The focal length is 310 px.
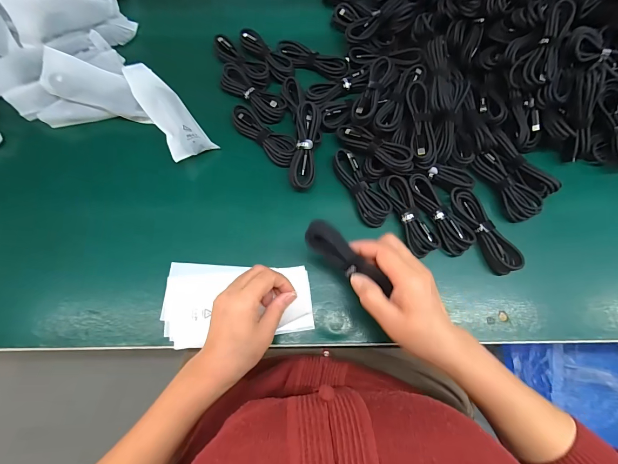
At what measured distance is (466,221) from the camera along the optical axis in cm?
38.7

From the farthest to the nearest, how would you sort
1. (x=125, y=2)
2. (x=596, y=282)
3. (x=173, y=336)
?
1. (x=125, y=2)
2. (x=596, y=282)
3. (x=173, y=336)

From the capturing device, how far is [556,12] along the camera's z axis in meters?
0.383

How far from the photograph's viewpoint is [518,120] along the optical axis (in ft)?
1.303

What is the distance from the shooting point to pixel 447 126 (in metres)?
0.402

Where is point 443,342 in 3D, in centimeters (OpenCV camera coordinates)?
(12.1, 9.9, 27.7)

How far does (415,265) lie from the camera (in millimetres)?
291

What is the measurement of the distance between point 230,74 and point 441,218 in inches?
13.87

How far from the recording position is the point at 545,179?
385mm

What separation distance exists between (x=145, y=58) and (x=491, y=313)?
59.1cm

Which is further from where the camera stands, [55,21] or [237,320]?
[55,21]

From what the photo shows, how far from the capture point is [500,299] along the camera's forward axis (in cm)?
37.0

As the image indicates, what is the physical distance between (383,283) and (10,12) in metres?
0.569

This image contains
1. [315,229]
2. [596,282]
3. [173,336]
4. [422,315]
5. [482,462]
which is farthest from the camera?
[596,282]

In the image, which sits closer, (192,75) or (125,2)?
(192,75)

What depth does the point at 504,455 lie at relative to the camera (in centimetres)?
20.8

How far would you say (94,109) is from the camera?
427 millimetres

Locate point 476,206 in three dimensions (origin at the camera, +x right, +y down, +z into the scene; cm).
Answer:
(21.2, -3.2, 39.0)

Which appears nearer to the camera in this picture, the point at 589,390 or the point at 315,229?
the point at 315,229

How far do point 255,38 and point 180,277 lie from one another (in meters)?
0.364

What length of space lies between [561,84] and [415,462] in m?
0.461

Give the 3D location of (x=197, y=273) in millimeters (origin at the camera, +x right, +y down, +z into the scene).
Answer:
(-139, 52, 386)

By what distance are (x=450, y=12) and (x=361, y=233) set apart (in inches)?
13.06
